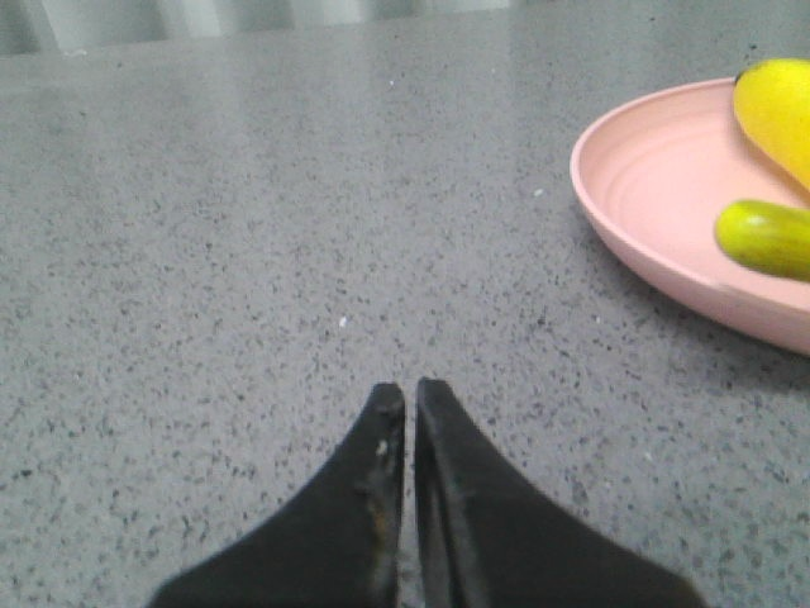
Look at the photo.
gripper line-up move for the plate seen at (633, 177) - 10.1 cm right, 1.8 cm up
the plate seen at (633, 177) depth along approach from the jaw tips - 17.1 cm
